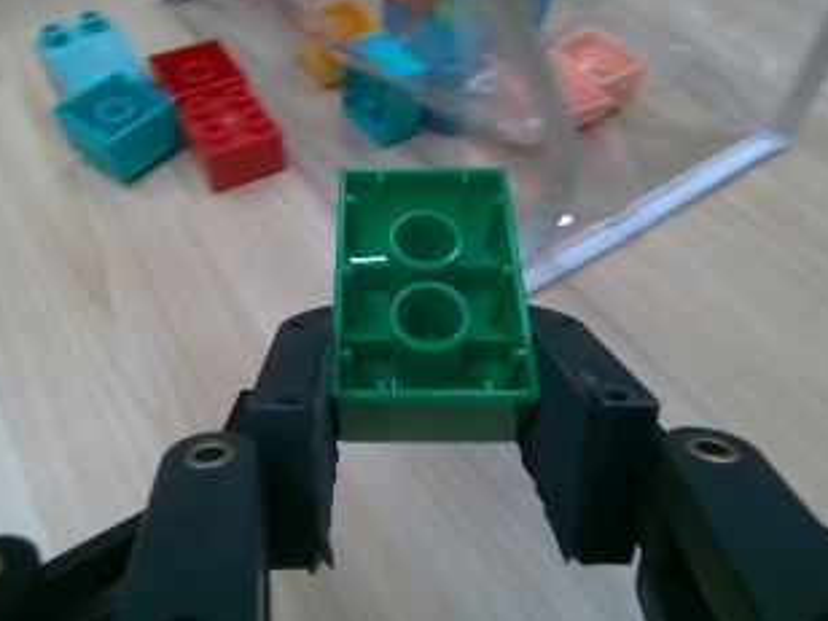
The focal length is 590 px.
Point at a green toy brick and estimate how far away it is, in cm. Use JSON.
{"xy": [431, 358], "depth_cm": 8.6}
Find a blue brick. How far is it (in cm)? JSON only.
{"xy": [116, 116], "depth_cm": 22.5}
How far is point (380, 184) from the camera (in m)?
0.104
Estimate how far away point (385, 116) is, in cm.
23.5
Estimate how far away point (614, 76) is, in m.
0.245
